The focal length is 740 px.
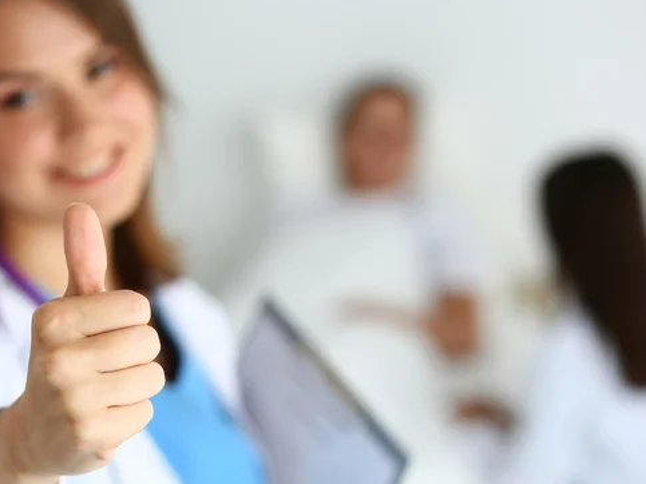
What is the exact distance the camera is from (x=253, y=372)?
0.80 m

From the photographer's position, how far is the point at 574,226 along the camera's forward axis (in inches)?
46.7

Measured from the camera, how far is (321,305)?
4.59 feet

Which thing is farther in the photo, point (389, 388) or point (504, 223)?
point (504, 223)

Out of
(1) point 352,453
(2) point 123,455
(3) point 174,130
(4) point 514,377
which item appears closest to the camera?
(2) point 123,455

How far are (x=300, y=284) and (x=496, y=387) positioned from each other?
1.36ft

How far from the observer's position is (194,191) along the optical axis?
69.9 inches

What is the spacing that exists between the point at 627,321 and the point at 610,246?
0.12 metres

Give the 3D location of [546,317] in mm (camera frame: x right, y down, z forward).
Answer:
(462, 156, 1549)

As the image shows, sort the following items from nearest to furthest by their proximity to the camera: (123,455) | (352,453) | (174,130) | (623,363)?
1. (123,455)
2. (352,453)
3. (623,363)
4. (174,130)

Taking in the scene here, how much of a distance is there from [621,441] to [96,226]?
994mm

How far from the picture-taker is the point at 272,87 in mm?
1779

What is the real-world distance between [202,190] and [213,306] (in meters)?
0.96

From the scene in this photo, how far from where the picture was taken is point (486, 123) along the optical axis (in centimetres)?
182

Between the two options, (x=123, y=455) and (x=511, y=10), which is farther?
(x=511, y=10)

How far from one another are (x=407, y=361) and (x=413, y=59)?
2.76 feet

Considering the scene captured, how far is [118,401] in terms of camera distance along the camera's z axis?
1.11ft

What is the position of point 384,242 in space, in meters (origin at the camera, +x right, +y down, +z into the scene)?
(0.13, 0.00, 1.54)

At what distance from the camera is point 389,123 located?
5.62 ft

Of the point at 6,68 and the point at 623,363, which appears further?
the point at 623,363

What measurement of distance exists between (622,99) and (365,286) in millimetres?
808

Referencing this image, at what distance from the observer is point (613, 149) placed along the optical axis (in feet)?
5.63

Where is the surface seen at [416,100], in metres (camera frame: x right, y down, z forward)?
(0.23, -0.34, 1.79)
